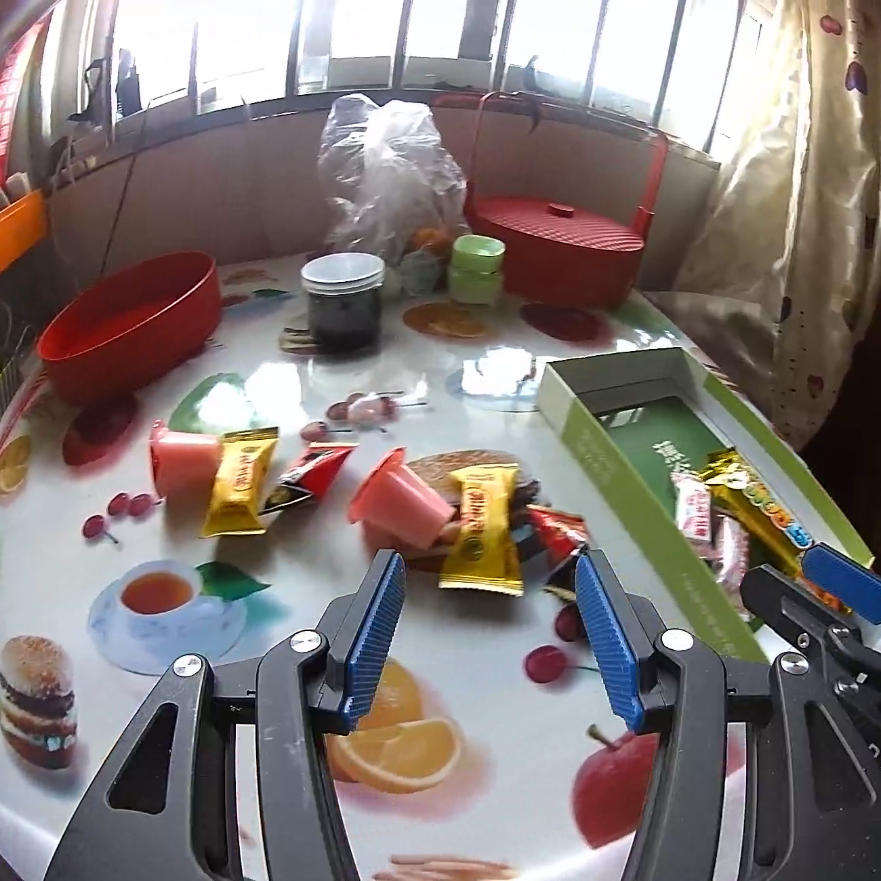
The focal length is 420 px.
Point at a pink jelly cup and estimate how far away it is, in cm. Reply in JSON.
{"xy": [393, 500], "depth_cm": 19.2}
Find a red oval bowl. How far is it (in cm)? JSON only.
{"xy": [171, 329], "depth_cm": 26.3}
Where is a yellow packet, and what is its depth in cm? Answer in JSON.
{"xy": [246, 451], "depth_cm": 21.7}
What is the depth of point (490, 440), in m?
0.271
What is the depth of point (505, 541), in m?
0.202
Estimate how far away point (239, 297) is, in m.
0.372
